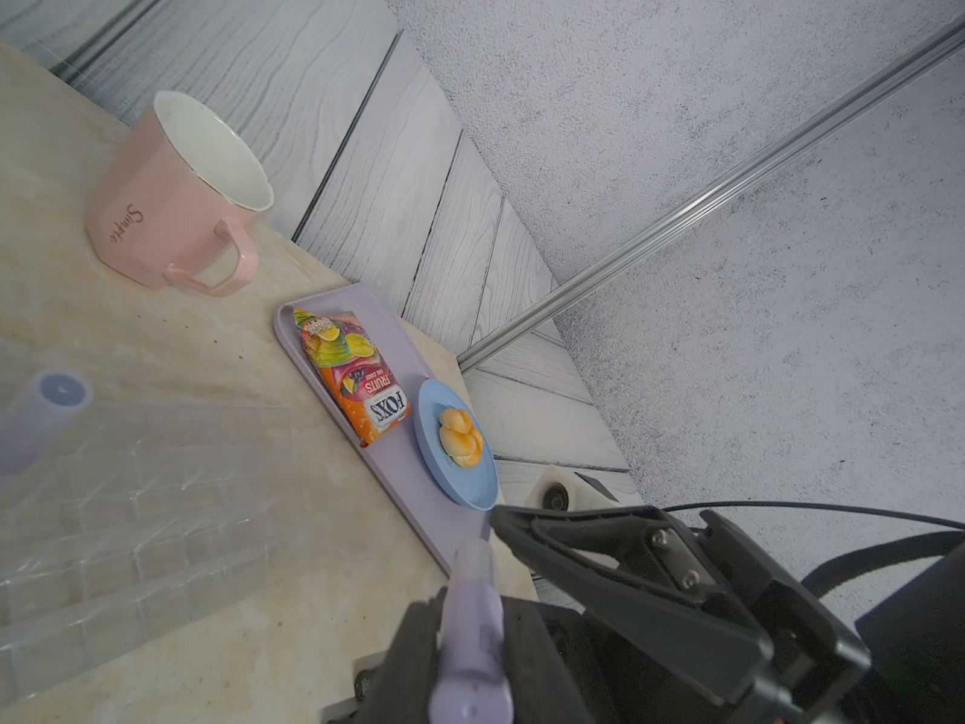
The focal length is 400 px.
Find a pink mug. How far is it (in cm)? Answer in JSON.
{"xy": [181, 197], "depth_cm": 24.9}
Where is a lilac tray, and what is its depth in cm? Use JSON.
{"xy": [446, 523], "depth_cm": 50.3}
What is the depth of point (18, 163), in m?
0.266
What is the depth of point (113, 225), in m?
0.261
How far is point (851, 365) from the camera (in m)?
0.604
